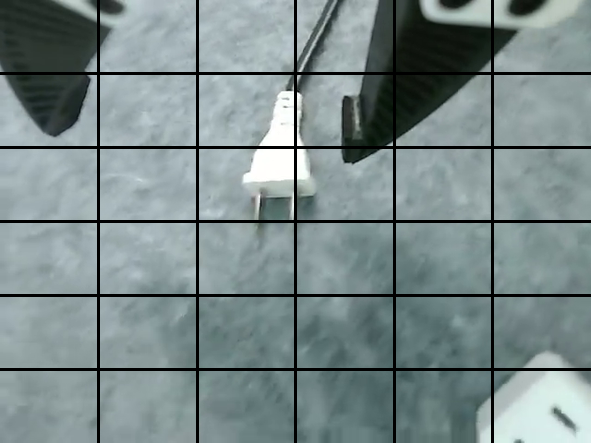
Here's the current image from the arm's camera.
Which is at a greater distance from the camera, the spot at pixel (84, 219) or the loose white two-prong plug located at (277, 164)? the spot at pixel (84, 219)
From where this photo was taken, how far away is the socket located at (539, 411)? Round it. 4 in
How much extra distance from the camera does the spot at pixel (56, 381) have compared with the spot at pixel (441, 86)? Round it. 3 in
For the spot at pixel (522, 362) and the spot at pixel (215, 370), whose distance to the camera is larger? the spot at pixel (215, 370)
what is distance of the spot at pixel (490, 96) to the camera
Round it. 6 in
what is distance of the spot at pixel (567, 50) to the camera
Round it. 6 in
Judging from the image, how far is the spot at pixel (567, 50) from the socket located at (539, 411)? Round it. 5 in
